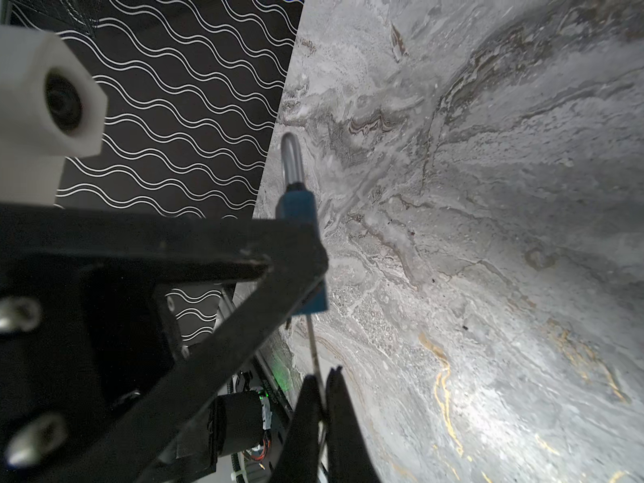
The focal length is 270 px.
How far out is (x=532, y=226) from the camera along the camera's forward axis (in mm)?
163

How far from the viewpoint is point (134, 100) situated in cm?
45.0

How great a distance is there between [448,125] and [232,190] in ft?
1.520

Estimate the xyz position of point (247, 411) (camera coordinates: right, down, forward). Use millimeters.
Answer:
(-94, 199, 344)

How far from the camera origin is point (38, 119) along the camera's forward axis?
8.5cm

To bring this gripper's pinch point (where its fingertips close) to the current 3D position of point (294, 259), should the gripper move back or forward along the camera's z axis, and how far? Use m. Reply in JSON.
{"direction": "back", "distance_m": 0.025}

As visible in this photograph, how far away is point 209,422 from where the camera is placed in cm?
31.0

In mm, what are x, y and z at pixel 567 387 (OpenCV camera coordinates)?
(129, 71, 143)

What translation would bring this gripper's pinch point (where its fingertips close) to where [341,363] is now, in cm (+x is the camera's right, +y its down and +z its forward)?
(2.1, 6.9, 18.5)

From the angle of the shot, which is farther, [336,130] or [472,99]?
[336,130]

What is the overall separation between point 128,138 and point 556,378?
1.970 feet

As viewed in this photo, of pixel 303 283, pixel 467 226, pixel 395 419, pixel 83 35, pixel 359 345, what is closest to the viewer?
pixel 303 283

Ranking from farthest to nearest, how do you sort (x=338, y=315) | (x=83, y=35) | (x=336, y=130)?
(x=83, y=35)
(x=336, y=130)
(x=338, y=315)

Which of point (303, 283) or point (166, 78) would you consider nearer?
point (303, 283)

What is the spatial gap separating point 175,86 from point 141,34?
79mm

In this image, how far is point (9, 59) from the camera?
3.19 inches

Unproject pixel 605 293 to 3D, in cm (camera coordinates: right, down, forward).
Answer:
(14.2, 2.4, 13.5)

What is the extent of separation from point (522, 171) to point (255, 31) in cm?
55.7

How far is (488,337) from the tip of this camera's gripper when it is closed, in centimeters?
13.4

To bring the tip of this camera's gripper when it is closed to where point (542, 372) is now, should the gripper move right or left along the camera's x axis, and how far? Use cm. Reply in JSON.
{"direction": "right", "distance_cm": 12.3}

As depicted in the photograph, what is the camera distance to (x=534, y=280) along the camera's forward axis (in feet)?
0.522

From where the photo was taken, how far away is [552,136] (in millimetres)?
161

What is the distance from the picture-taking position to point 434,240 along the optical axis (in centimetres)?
21.4

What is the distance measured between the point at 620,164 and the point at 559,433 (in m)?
0.134

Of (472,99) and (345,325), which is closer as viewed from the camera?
(472,99)

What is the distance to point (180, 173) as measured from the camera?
514 mm

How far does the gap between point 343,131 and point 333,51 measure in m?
0.134
